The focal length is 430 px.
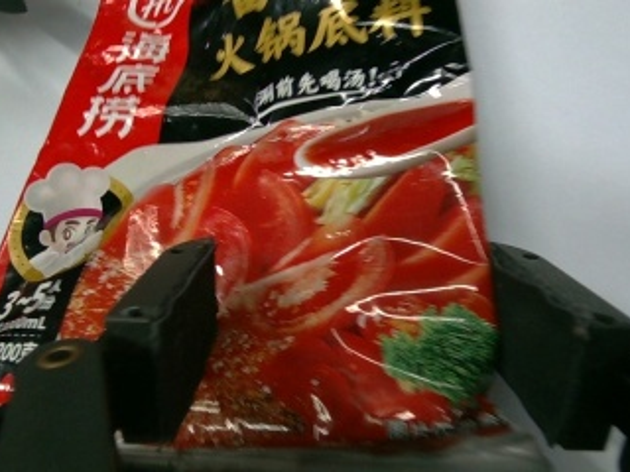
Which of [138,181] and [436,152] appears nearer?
[436,152]

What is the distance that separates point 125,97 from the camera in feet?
0.480

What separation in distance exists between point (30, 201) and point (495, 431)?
0.459 ft

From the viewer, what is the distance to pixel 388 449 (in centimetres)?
7.4

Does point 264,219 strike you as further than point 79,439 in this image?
Yes

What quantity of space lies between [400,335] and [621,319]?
0.034 meters

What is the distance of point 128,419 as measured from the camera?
0.217 feet

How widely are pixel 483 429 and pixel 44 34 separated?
0.291 metres

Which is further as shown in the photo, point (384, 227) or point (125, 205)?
point (125, 205)

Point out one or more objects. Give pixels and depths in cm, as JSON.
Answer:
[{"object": "packet", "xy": [321, 246], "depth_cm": 8.7}]

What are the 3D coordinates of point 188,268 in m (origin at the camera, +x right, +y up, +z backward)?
(-0.023, -0.006, -0.078)

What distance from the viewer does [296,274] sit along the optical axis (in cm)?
8.5

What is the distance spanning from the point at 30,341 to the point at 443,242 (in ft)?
0.330

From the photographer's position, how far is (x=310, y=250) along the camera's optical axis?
8.7 cm

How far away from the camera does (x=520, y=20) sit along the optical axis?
0.512 ft

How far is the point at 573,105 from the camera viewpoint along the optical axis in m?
0.136

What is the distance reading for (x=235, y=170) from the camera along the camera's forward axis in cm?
12.1

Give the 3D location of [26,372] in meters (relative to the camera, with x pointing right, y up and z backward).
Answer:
(-0.040, -0.019, -0.058)
